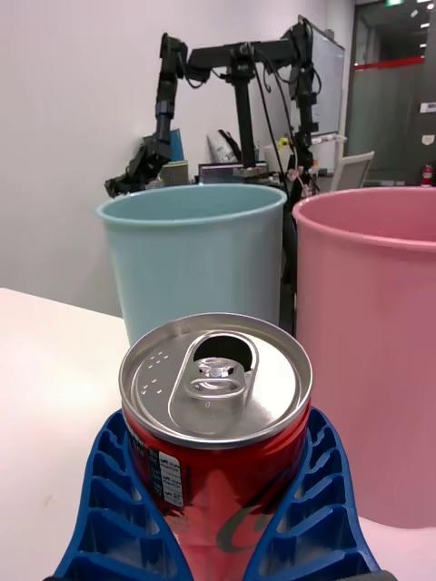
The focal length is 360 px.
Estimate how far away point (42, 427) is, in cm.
37.9
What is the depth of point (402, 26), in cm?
543.5
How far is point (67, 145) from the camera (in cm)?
146.6
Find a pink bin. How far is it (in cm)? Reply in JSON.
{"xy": [367, 297], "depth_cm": 19.8}
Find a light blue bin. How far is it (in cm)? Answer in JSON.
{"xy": [163, 255], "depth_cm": 25.6}
